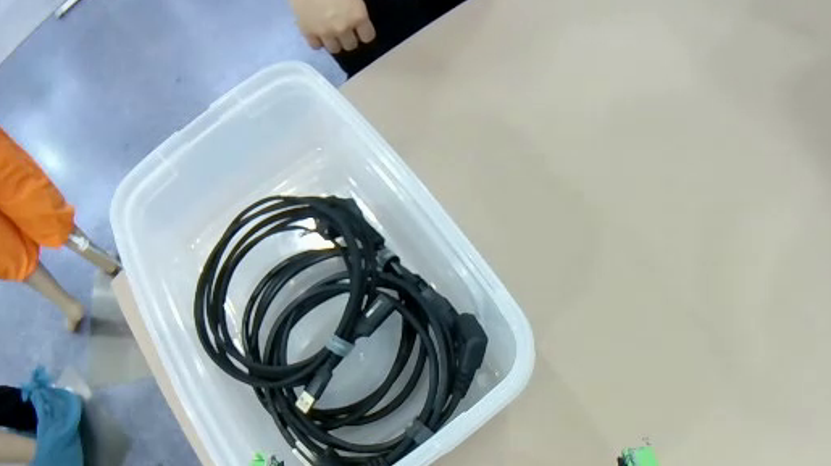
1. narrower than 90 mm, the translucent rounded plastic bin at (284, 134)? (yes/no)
No
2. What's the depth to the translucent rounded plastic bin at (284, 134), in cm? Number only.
49.0
